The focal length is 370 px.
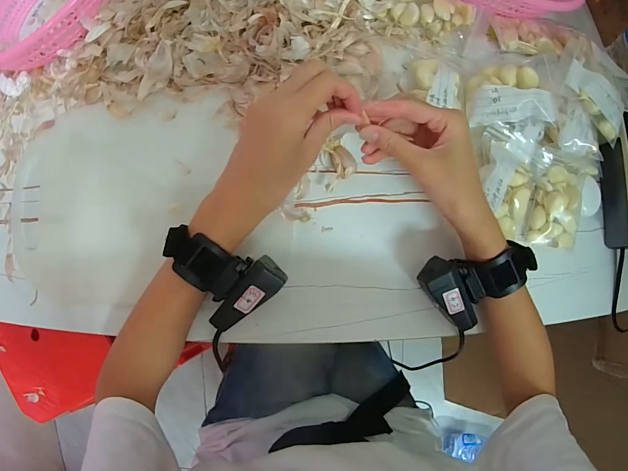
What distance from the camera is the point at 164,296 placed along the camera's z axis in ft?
0.916

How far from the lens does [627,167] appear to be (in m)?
0.306

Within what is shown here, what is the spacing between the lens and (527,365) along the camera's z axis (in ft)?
0.979

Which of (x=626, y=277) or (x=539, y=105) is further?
(x=626, y=277)

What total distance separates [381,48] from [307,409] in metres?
0.429

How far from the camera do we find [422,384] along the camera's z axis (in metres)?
1.068

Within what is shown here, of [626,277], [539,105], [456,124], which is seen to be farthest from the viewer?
[626,277]

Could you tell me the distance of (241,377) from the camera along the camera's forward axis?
0.453m

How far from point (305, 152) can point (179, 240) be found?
0.109 metres

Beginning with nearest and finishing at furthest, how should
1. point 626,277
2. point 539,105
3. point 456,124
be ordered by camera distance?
point 456,124 < point 539,105 < point 626,277

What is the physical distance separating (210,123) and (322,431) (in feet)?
1.114

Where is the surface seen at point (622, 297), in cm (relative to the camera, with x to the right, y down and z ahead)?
(39.7, 7.7, 35.0)

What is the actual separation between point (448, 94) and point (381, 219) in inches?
5.52

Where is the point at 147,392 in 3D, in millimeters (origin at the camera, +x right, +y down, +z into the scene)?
(-148, 141, 289)

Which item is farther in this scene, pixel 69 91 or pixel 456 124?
pixel 69 91

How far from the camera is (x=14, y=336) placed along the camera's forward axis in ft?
1.711

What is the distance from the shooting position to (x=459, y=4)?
1.084ft

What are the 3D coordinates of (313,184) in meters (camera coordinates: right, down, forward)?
(0.000, -0.047, 0.343)

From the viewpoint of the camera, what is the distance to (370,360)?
521 millimetres

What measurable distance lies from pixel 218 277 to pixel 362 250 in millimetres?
135

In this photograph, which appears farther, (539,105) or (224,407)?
(224,407)

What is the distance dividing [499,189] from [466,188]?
0.265 ft

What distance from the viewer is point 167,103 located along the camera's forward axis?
332mm
